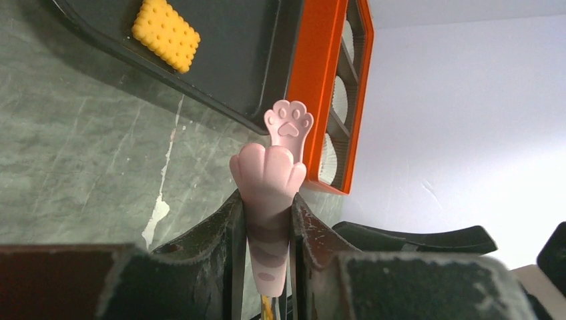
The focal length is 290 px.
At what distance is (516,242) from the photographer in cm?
62.9

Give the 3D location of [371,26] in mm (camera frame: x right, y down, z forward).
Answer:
(165, -251, 530)

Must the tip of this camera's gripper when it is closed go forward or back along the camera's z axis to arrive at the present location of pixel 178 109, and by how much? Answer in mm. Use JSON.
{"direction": "forward", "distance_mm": 66}

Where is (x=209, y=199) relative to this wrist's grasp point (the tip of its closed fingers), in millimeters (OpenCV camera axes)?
(-60, 16, 110)

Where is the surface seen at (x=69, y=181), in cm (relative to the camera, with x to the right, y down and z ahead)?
(-11.4, 1.0, 15.3)

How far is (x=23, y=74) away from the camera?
13.0cm

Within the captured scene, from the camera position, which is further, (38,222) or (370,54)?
(370,54)

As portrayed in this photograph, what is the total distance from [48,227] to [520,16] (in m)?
0.992

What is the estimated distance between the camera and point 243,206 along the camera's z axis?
0.122 meters

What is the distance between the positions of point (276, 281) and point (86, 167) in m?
0.123

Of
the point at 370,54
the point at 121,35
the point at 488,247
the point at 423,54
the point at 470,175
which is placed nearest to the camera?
the point at 121,35

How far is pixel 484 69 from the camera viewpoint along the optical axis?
0.724 m

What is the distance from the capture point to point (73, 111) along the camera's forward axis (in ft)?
0.495

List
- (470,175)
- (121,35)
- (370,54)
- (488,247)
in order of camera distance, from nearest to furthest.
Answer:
(121,35) < (488,247) < (370,54) < (470,175)

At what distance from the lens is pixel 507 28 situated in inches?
28.41

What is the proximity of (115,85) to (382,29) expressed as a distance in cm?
87.1

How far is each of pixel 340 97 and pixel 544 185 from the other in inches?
20.39

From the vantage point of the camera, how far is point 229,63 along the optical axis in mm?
262

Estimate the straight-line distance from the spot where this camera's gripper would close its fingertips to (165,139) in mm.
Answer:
103

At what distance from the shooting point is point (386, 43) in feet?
2.775

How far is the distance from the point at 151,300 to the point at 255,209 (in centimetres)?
8.0

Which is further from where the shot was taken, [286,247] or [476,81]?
[476,81]

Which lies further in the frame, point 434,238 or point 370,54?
point 370,54

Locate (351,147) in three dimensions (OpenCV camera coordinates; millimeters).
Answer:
(126, -27, 525)

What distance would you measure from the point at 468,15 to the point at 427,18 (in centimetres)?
9.7

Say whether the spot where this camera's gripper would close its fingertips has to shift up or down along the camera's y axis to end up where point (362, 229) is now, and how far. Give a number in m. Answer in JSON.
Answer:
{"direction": "down", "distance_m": 0.036}

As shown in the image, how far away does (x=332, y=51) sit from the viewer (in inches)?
14.16
